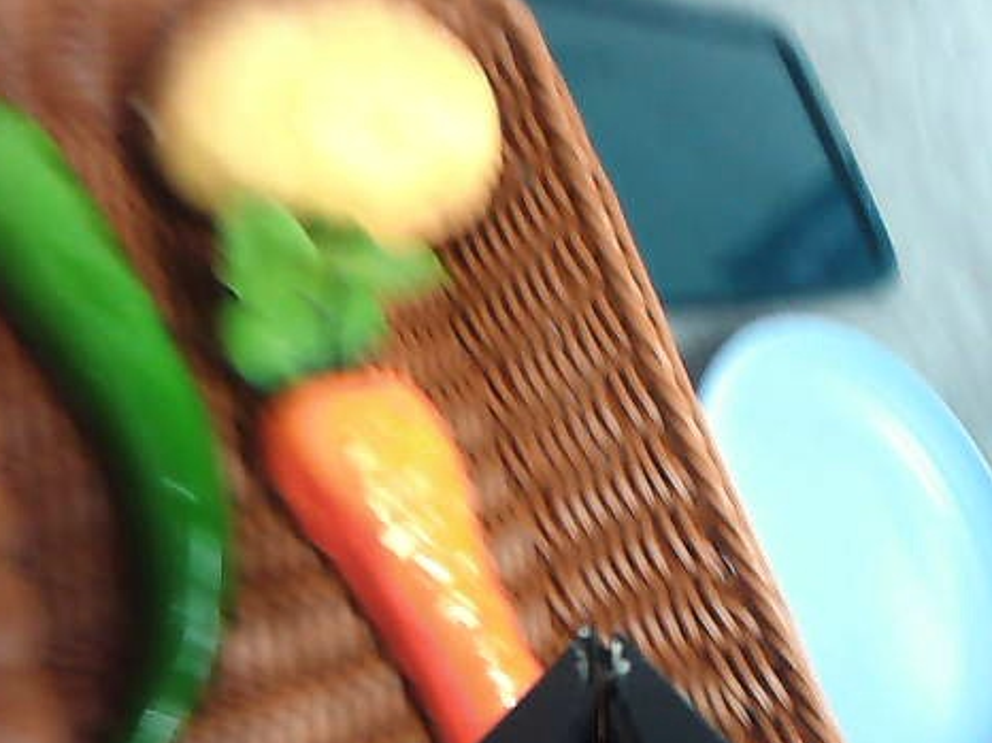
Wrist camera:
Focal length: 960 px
Prompt: Which direction and how far sideways to align the fingertips with the potato in m?
Response: left by 0.066 meters

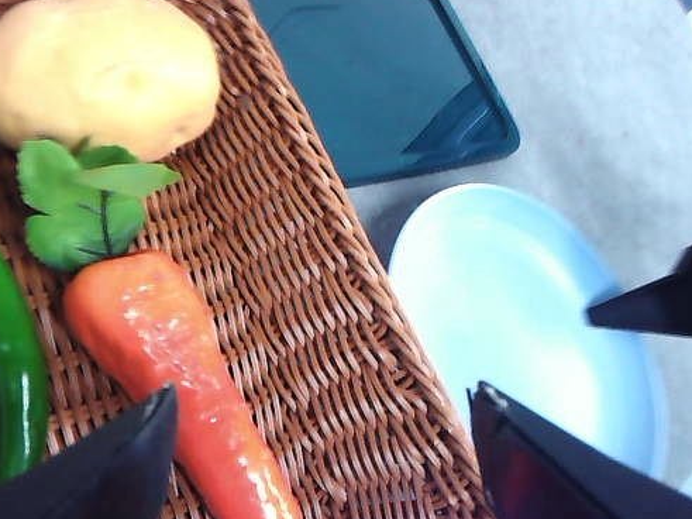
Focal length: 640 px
Prompt: Which direction and how far sideways to align the fingertips with the plate seen at (495,281) in m?
Response: right by 0.105 meters

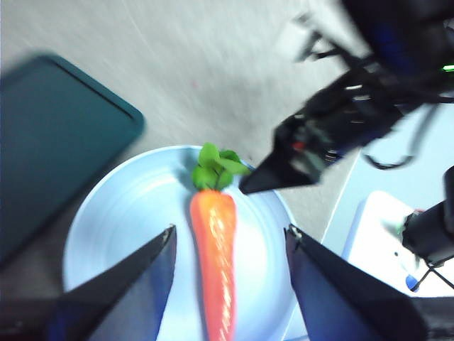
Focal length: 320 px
Prompt: Which direction and how far sideways to align the fingertips with the plate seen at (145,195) in m?
Response: left by 0.092 meters

